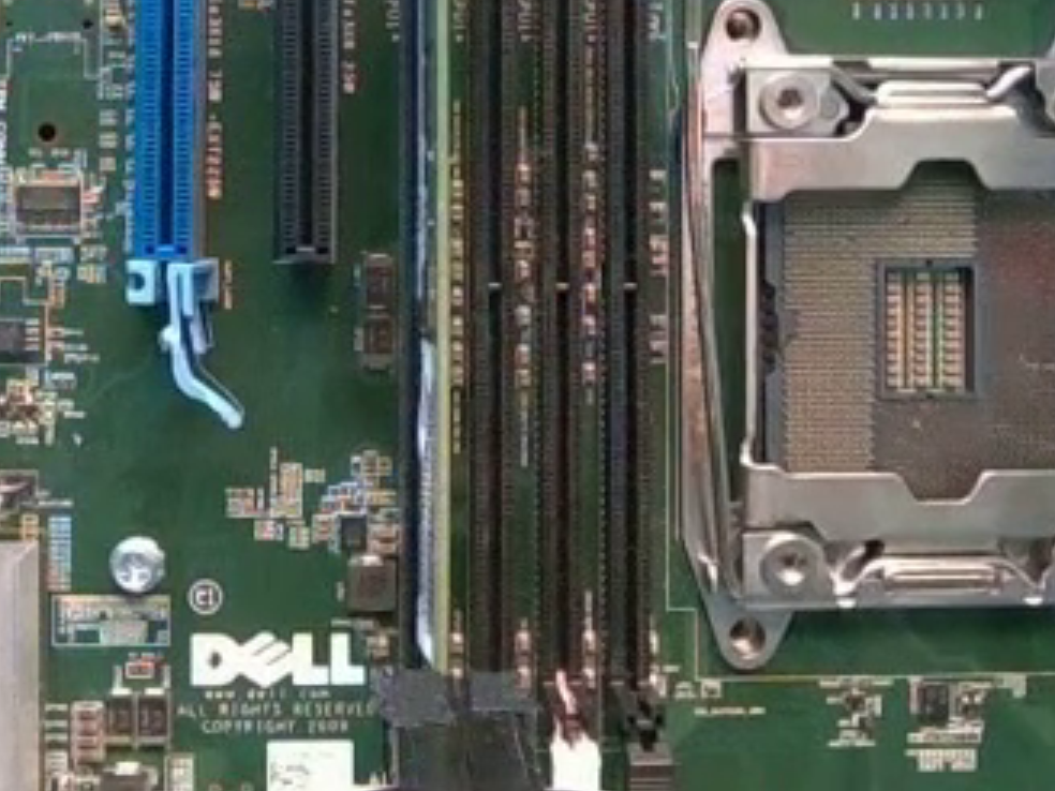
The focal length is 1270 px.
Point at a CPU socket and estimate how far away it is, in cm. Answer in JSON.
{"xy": [931, 336], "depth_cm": 19.6}
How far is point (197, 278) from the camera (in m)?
0.18
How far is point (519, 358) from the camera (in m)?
0.19
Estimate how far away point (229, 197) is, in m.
0.19
